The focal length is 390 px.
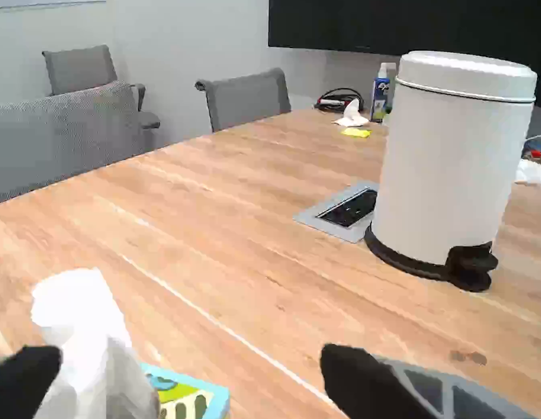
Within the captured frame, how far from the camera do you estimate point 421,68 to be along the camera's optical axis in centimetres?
47.3

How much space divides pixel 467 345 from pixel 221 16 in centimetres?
188.3

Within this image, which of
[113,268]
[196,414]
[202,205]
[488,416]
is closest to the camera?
[488,416]

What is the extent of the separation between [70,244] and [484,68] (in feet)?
1.93

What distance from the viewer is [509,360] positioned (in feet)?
1.34

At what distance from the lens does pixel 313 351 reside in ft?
1.32

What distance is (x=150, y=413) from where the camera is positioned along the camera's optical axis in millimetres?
175

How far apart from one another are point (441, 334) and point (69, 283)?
16.33 inches

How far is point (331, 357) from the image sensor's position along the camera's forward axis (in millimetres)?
104

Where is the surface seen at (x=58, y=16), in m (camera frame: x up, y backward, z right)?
(1.227, -2.204, -1.266)

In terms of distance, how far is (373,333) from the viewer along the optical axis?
43.4 centimetres

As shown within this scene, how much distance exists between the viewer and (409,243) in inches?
21.44

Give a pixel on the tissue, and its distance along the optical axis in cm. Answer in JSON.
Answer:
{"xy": [82, 352], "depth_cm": 12.3}

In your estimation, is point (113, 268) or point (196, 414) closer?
point (196, 414)

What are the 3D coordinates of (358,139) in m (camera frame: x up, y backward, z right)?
(0.200, -1.159, 0.252)

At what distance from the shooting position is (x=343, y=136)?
1174mm

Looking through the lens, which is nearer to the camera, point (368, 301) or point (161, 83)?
point (368, 301)

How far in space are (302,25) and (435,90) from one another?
1194 mm
